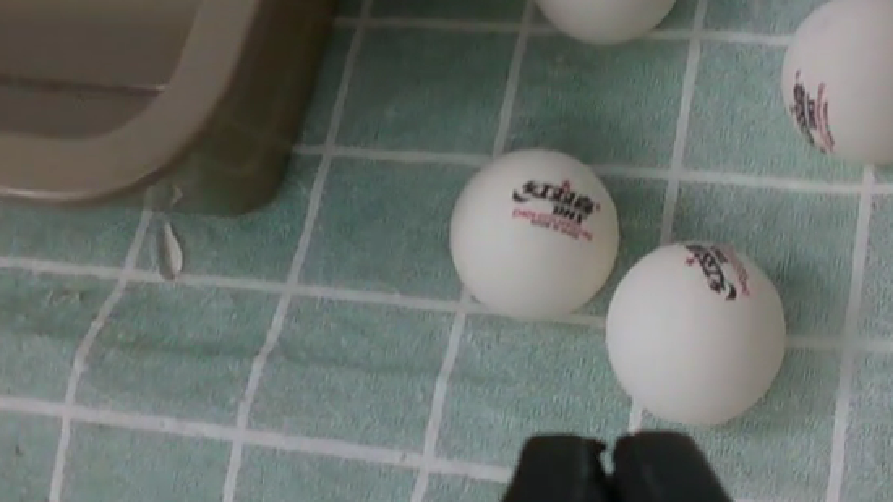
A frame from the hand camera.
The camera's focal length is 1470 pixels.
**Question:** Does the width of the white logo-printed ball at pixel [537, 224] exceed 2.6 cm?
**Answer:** Yes.

